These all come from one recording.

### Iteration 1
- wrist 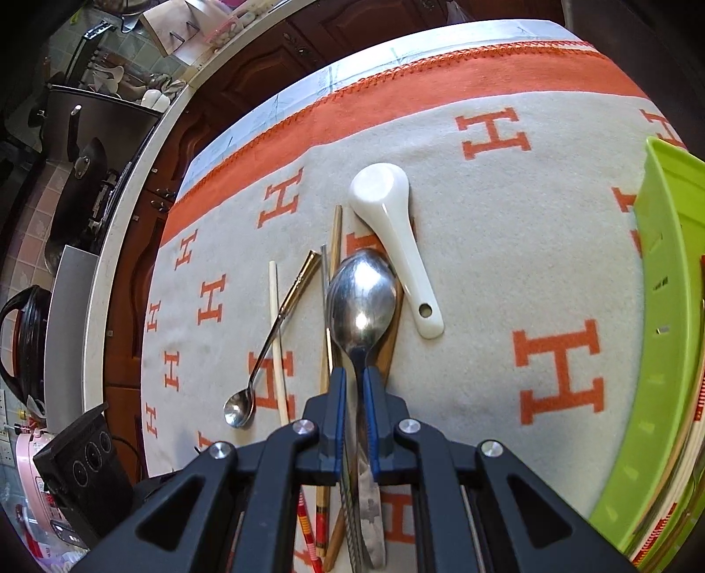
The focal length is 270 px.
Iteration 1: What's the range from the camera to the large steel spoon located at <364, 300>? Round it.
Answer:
About 5 inches from the camera.

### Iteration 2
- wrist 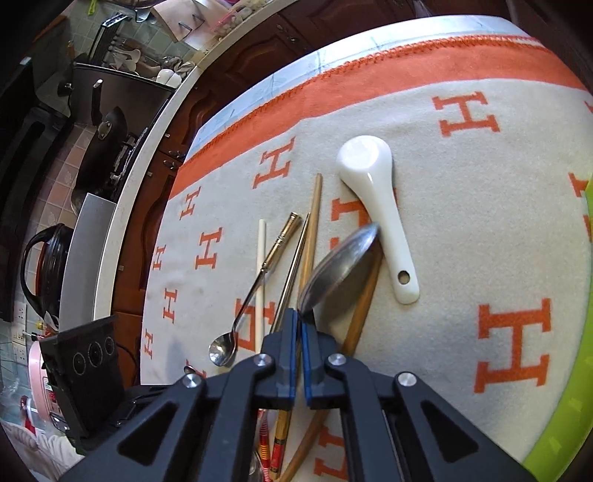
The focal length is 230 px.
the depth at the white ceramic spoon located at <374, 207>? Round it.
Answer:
Depth: 5 inches.
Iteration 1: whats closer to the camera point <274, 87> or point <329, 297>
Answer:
Point <329, 297>.
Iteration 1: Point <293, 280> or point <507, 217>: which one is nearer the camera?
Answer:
Point <507, 217> is closer to the camera.

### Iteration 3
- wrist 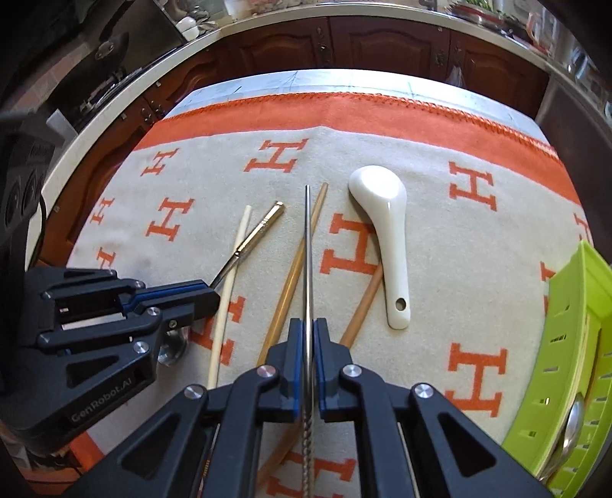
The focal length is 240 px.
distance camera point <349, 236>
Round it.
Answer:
Close to 6 inches.
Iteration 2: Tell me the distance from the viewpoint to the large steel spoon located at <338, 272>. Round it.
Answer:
Somewhere near 4 inches.
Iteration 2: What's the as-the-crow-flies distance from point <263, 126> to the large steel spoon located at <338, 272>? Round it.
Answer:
Just about 9 inches.
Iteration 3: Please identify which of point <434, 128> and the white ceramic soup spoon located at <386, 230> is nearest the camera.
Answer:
It looks like the white ceramic soup spoon located at <386, 230> is nearer.
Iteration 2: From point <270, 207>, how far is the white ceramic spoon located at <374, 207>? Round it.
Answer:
It's about 4 inches.
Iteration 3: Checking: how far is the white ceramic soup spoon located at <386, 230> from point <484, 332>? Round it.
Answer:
Close to 4 inches.
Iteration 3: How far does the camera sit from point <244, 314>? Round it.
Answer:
Point <244, 314> sits about 5 inches away.
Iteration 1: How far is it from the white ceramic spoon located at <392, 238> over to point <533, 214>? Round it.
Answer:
About 3 inches.
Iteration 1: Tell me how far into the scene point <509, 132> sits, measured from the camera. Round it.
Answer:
I'd say 5 inches.
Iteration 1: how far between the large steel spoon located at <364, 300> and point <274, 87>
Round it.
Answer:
That's roughly 32 inches.
